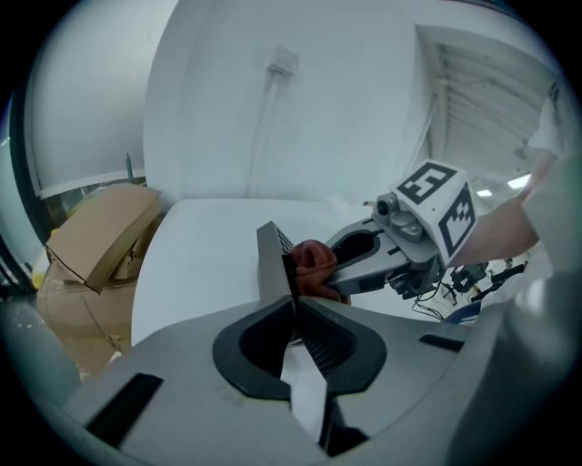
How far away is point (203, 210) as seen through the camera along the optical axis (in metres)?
0.36

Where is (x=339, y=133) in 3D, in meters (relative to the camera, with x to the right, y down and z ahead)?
(0.212, -0.447, 0.530)

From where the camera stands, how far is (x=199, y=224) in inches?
12.47

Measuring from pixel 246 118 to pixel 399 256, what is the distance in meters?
0.51

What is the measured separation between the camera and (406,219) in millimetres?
115

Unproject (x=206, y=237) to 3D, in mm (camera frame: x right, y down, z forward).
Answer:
(-204, 14, 293)

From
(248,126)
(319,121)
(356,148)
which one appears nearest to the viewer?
(248,126)

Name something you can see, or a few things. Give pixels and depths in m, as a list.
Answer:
- reddish-brown cloth [314,264]: 0.145 m

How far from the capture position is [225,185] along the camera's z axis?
0.45 metres

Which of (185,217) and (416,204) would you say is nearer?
(416,204)

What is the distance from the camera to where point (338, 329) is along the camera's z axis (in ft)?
0.20

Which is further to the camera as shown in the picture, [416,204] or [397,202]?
[397,202]

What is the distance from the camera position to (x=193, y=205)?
36.9cm

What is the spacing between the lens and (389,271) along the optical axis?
0.362 ft

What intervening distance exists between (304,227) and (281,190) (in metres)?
0.24

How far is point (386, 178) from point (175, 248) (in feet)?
3.71

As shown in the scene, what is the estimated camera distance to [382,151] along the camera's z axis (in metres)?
0.67

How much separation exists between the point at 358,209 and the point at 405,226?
0.68 m
